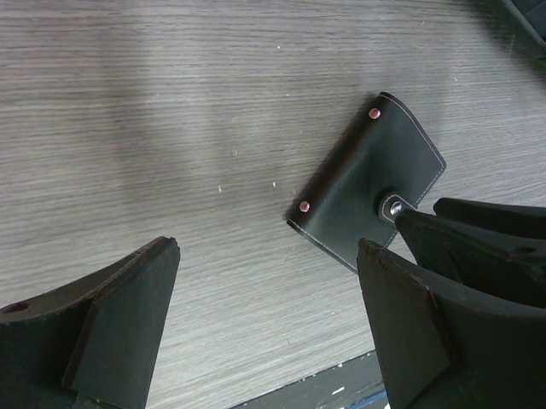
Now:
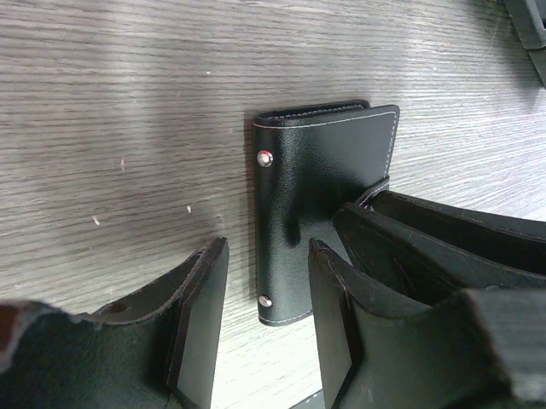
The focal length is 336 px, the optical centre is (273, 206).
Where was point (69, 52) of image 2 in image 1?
[213, 88]
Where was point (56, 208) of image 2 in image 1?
[200, 179]
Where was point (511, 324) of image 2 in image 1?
on the gripper
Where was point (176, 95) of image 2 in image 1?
[268, 109]
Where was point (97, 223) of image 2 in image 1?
[221, 190]
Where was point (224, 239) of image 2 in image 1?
moved
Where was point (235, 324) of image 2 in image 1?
[304, 275]
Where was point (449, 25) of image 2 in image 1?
[465, 46]
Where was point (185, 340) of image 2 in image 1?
on the gripper
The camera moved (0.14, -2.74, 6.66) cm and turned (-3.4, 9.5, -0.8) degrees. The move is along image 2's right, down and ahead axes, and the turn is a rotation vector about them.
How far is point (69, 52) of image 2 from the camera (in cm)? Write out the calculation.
Same point in image 1: (213, 88)
Lens distortion: small
Corrected for the turn = (213, 88) rotated by (3.4, -9.5, 0.8) degrees = (153, 58)
Parallax in x = 153 - 69 = 84 px
Pixels from centre = 153 - 273 = -120 px
Depth = (focal length * move right - pixels from centre * move ahead) / parallax = (336 * 0.14 - (-120) * 6.66) / 84 = (47.04 - (-799.2)) / 84 = 846.24 / 84 = 10.1 cm
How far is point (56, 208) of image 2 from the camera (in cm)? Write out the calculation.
Same point in image 1: (200, 179)
Lens distortion: small
Corrected for the turn = (200, 179) rotated by (3.4, -9.5, 0.8) degrees = (139, 155)
Parallax in x = 139 - 56 = 83 px
Pixels from centre = 139 - 273 = -134 px
Depth = (focal length * move right - pixels from centre * move ahead) / parallax = (336 * 0.14 - (-134) * 6.66) / 83 = (47.04 - (-892.44)) / 83 = 939.48 / 83 = 11.3 cm
